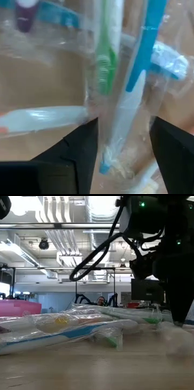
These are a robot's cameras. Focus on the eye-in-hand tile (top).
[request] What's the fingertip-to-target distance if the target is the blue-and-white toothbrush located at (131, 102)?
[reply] Approximately 0.9 inches.
